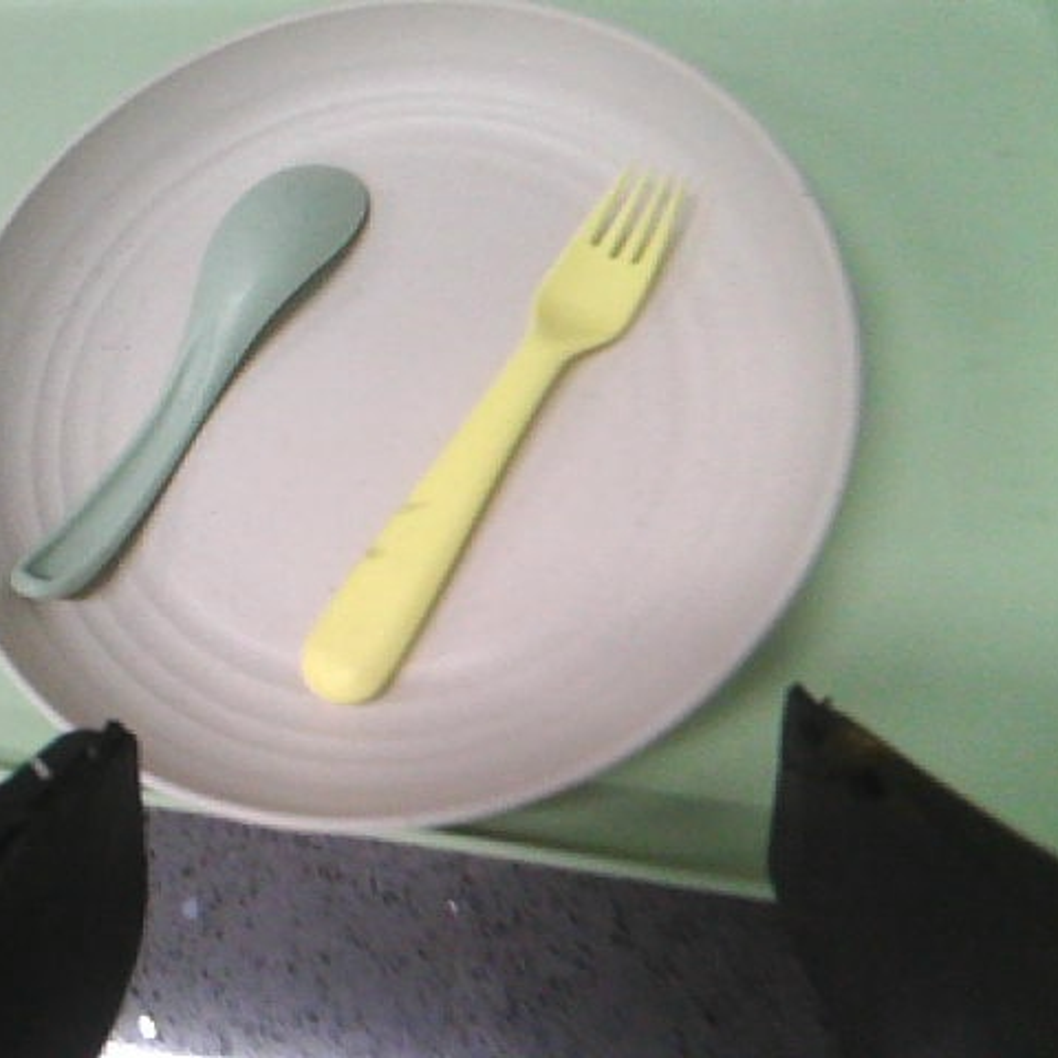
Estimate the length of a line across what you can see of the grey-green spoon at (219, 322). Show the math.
Physical span ≈ 14.3 cm
Edge pixels: (18, 591), (335, 168)
Span in the image = √((335 - 18)² + (591 - 168)²) = 529 px
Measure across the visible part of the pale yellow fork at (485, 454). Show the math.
Physical span ≈ 16.5 cm
Edge pixels: (323, 698), (669, 179)
Span in the image = √((669 - 323)² + (698 - 179)²) = 624 px
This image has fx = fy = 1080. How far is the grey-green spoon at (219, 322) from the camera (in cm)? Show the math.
Depth = focal length · physical span / span in the image = 1080 · 14.3 / 529 = 29.2 cm
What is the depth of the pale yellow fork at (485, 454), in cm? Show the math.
Depth = focal length · physical span / span in the image = 1080 · 16.5 / 624 = 28.6 cm
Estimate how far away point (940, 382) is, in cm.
26.6
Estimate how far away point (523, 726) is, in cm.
23.6
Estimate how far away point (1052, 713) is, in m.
0.232
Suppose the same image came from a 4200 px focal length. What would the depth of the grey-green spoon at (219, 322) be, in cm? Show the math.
Depth = focal length · physical span / span in the image = 4200 · 14.3 / 529 = 113.5 cm
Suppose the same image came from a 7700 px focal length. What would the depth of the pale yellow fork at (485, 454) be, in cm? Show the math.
Depth = focal length · physical span / span in the image = 7700 · 16.5 / 624 = 203.6 cm
